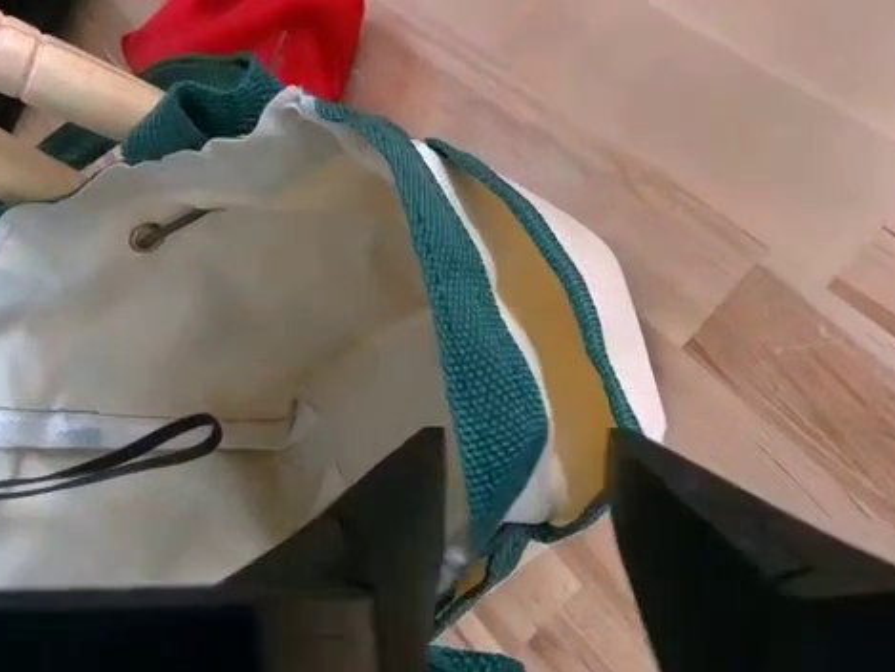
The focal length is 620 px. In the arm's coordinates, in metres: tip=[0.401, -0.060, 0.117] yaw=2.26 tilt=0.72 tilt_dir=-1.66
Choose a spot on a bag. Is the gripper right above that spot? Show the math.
Bag: pixel (157, 314)
Spot straight below the gripper: (537, 448)
Gap right in the picture ~ -0.137 m
Gap up in the picture ~ 0.039 m
Picture right, in the arm's axes = (cos(yaw), sin(yaw)) = (cos(2.26), sin(2.26)) = (-0.636, 0.772)
Picture up, in the arm's axes = (-sin(yaw), cos(yaw)) = (-0.772, -0.636)
Move = gap right * picture right + gap up * picture up = -0.137 * (-0.636, 0.772) + 0.039 * (-0.772, -0.636) = (0.057, -0.131) m
Target = tip + move = (0.401, -0.060) + (0.057, -0.131) = (0.458, -0.191) m
Length of the move = sqrt(0.057**2 + (-0.131)**2) = 0.143 m
Lined up (within 0.02 m)? 0.143 >= 0.02, so no
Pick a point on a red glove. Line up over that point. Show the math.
Red glove: pixel (302, 31)
Spot straight below the gripper: (537, 448)
Gap right in the picture ~ -0.145 m
Gap up in the picture ~ 0.171 m
Picture right, in the arm's axes = (cos(yaw), sin(yaw)) = (cos(2.26), sin(2.26)) = (-0.636, 0.772)
Picture up, in the arm's axes = (-sin(yaw), cos(yaw)) = (-0.772, -0.636)
Move = gap right * picture right + gap up * picture up = -0.145 * (-0.636, 0.772) + 0.171 * (-0.772, -0.636) = (-0.040, -0.221) m
Target = tip + move = (0.401, -0.060) + (-0.040, -0.221) = (0.361, -0.281) m
Length of the move = sqrt((-0.040)**2 + (-0.221)**2) = 0.225 m
Lined up already (within 0.02 m)? 0.225 >= 0.02, so no
